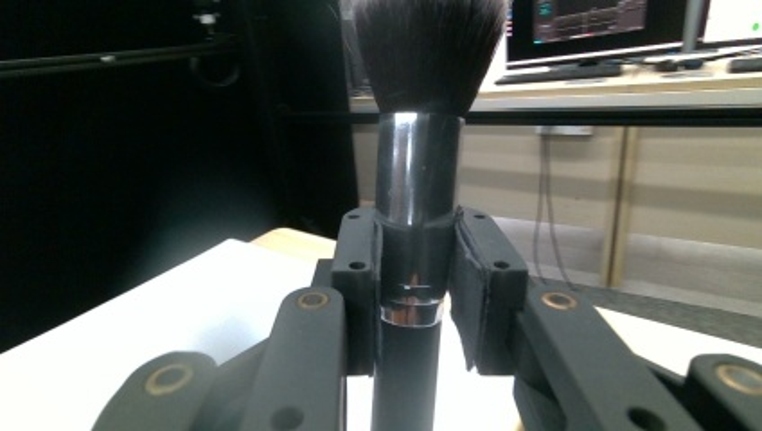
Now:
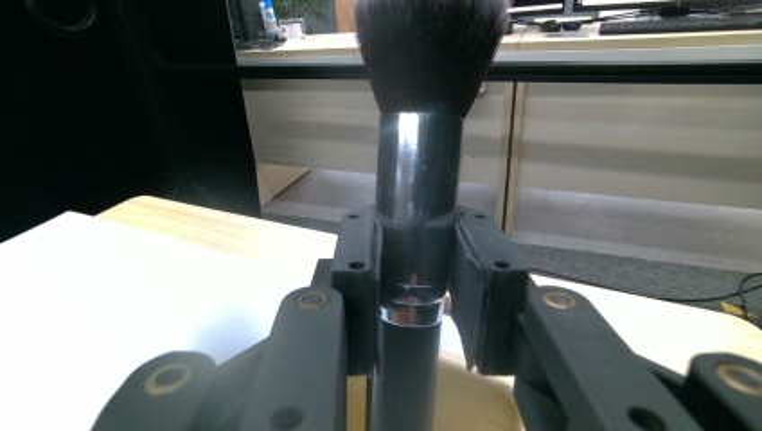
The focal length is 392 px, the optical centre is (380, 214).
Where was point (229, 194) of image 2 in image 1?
[332, 228]
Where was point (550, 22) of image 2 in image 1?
[667, 61]
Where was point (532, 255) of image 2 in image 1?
[646, 308]
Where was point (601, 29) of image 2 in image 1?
[731, 67]
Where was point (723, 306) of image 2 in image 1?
out of view
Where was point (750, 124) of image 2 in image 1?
out of view
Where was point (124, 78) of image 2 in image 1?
[254, 123]
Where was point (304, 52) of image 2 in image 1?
hidden
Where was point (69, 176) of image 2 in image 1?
[205, 207]
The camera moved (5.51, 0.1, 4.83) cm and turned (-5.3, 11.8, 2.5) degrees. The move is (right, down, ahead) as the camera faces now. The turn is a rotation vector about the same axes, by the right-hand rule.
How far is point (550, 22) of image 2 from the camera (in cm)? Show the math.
Match in image 1: (667, 61)
Lens distortion: small
With the camera's turn undone = (667, 61) rotated by (5.3, -11.8, -2.5) degrees = (559, 28)
Parallax in x = 559 - 550 = 9 px, too small to triangulate
Depth ≈ 133.8 cm
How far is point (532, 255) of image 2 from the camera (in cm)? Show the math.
Match in image 1: (646, 308)
Lens distortion: small
With the camera's turn undone = (646, 308) rotated by (5.3, -11.8, -2.5) degrees = (541, 254)
Parallax in x = 541 - 532 = 9 px, too small to triangulate
Depth ≈ 147.9 cm
